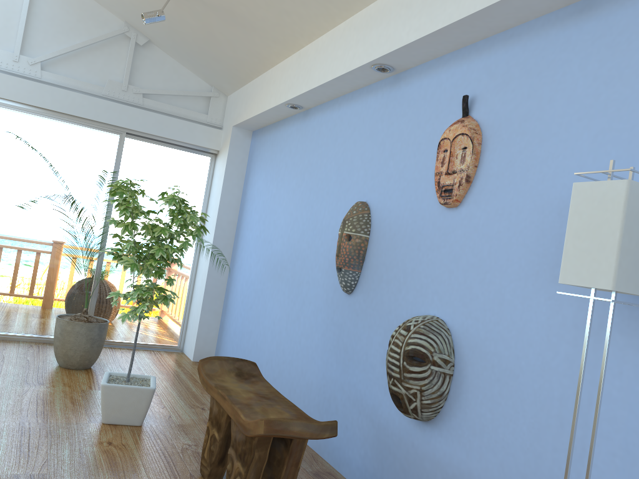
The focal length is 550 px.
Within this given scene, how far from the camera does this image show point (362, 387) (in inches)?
114

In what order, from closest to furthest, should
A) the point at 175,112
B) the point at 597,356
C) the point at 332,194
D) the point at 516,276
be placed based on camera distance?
the point at 597,356, the point at 516,276, the point at 332,194, the point at 175,112

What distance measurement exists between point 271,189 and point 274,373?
1.51 meters

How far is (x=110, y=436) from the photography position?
9.61 ft

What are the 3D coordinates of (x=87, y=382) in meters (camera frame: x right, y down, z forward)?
(-1.62, 1.00, 3.87)

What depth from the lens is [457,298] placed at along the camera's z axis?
7.74 ft

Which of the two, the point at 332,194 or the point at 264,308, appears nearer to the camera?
the point at 332,194

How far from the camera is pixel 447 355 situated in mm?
2306

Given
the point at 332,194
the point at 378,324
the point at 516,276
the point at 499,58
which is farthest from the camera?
the point at 332,194

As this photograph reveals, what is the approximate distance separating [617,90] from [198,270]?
4247 mm

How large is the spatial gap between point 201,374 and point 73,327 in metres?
1.76

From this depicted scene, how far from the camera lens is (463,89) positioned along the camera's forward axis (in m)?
2.55

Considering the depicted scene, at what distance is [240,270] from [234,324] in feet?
1.55

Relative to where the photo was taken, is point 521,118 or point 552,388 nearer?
point 552,388

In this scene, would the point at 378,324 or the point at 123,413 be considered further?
the point at 123,413

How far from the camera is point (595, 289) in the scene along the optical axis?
156 cm

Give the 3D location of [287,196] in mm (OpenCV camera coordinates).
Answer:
(-245, -326, 4218)

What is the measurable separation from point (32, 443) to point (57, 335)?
1.52 meters

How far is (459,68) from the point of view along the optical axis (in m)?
2.60

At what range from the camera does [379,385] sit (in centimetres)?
276

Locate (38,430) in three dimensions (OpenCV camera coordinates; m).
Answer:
(-1.45, 0.99, 2.86)

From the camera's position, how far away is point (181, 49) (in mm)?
4970

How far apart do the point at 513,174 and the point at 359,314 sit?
47.8 inches
